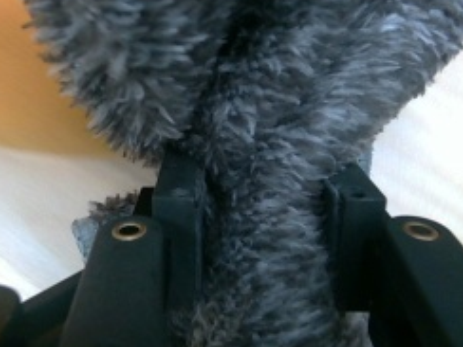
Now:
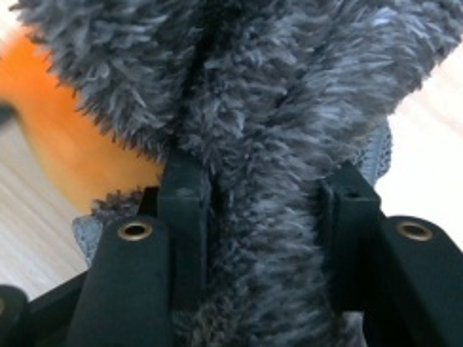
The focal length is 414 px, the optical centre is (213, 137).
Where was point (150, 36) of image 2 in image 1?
moved
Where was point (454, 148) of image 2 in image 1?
hidden
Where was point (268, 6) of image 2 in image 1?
moved
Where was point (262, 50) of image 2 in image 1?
moved
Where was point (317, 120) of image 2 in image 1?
moved
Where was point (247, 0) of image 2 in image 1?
moved
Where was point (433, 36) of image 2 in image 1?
moved
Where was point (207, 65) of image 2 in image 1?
moved
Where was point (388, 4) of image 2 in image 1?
moved
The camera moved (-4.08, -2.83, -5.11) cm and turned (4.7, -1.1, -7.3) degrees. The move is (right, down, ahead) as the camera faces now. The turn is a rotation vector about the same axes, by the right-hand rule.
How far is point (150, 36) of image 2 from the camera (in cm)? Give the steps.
In image 1: it moved, so can't triangulate
Depth by eye ≈ 6.8 cm
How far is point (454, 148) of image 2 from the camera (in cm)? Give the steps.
In image 1: hidden, so can't triangulate
Depth by eye ≈ 23.6 cm
